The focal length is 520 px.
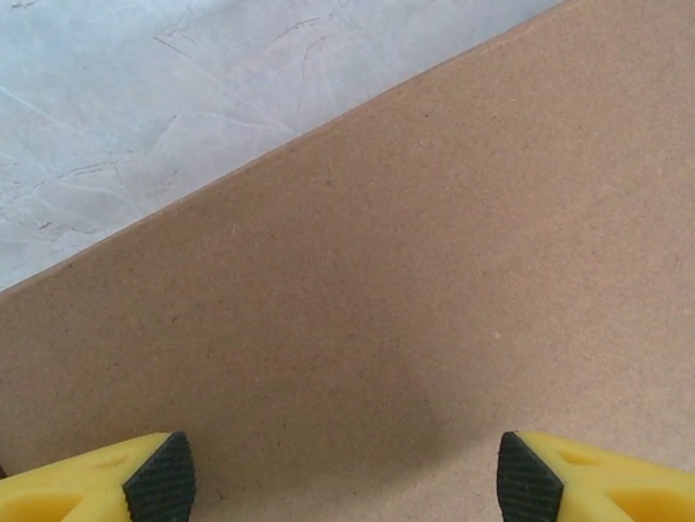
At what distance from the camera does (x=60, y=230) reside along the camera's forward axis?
133 mm

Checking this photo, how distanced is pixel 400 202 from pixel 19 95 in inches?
4.06

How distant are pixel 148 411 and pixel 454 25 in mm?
141

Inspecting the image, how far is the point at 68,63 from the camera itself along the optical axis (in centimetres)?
13.4

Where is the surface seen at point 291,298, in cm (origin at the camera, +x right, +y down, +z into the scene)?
(-1.4, 0.9, 12.8)

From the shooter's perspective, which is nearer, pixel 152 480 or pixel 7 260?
pixel 152 480

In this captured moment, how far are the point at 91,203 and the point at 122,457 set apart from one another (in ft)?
0.249

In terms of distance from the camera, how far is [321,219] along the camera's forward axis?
13.0cm

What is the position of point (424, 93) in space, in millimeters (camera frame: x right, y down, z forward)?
(21, -46, 142)

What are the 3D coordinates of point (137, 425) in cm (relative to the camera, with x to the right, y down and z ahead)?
(-4.8, 3.7, 11.5)

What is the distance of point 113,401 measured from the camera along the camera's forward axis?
116mm

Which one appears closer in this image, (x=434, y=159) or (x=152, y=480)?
(x=152, y=480)

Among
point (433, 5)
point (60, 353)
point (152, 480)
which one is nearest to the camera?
point (152, 480)

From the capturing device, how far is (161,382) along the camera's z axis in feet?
0.388

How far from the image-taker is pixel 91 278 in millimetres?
119

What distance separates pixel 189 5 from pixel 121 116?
3.6 centimetres

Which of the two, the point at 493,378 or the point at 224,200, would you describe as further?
the point at 493,378

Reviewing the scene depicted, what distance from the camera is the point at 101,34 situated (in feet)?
0.447

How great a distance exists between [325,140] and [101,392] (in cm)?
8.1

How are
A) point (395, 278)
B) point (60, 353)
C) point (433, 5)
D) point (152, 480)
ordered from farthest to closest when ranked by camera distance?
point (433, 5), point (395, 278), point (60, 353), point (152, 480)

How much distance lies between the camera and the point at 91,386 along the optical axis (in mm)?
116

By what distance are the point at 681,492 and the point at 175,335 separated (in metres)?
0.101

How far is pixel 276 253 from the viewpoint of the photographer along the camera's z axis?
0.127 m
